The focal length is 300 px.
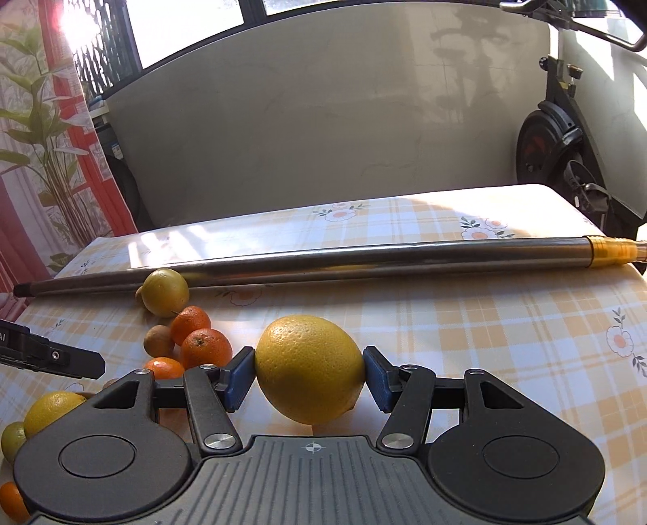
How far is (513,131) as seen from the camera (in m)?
0.985

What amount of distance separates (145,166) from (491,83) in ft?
5.982

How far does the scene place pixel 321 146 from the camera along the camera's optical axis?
1.265 metres

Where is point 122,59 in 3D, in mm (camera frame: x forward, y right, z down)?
(1196, -1137, -1357)

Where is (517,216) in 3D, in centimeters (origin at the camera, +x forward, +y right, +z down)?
(28.8, 24.4, -7.7)

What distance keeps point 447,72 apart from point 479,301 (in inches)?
48.19

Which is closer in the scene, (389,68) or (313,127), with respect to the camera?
(389,68)

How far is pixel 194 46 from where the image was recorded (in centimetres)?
112.2

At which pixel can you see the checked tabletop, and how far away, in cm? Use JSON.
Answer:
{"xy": [485, 323], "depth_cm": 19.0}

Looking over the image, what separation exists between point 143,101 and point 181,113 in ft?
0.902

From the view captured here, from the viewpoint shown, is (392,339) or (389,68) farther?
(389,68)

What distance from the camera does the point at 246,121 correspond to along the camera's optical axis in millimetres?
1247

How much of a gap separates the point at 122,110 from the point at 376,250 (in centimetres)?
178.5

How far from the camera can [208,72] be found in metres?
1.113

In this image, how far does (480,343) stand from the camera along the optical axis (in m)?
0.179

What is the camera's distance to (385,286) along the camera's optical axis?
0.245 m

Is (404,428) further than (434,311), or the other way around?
(434,311)

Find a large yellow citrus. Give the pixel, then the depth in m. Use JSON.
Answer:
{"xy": [310, 368], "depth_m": 0.116}

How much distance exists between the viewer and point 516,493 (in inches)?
1.36
